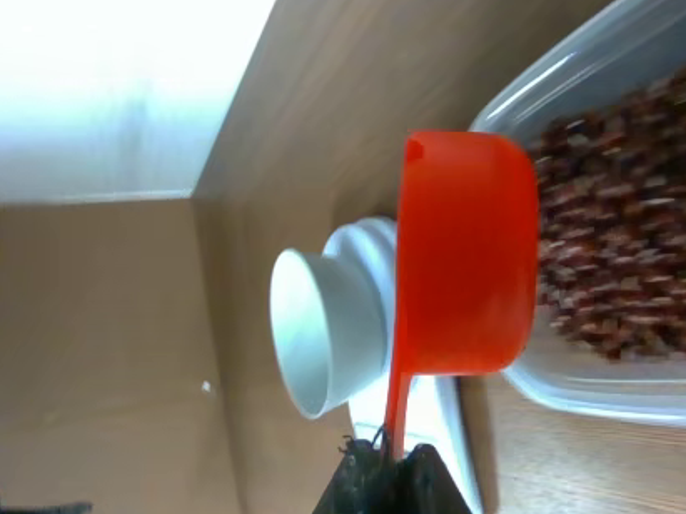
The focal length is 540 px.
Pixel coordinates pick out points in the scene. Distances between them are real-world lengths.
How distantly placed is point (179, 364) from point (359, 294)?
2.899ft

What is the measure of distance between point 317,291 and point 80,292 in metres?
0.927

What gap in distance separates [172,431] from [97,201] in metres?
0.497

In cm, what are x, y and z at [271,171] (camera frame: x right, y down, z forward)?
(-8.7, -10.7, 69.6)

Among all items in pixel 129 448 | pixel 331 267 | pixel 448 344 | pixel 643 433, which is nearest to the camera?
pixel 448 344

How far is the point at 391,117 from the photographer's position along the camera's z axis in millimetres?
413

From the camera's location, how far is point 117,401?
3.607 ft

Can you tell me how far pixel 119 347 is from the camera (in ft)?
3.686

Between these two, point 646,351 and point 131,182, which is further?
point 131,182

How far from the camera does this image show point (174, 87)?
0.787 metres

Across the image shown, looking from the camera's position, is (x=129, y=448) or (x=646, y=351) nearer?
(x=646, y=351)

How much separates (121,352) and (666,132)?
1.125 metres

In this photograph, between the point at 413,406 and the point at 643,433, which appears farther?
the point at 413,406

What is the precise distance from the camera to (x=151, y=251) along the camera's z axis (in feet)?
3.908

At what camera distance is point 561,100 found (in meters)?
0.183

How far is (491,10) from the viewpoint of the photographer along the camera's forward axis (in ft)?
0.984

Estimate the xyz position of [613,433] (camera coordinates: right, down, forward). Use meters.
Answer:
(0.131, 0.085, 0.246)

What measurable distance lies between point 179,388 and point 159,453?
0.423ft

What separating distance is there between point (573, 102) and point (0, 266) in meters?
1.162

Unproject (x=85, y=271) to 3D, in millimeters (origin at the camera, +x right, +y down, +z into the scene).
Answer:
(-508, 29, 1139)

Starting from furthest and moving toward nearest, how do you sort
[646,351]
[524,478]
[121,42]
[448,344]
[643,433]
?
[121,42] > [524,478] > [643,433] > [646,351] > [448,344]

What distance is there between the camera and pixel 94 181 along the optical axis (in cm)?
109.3

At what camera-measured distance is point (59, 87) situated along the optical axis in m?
0.754
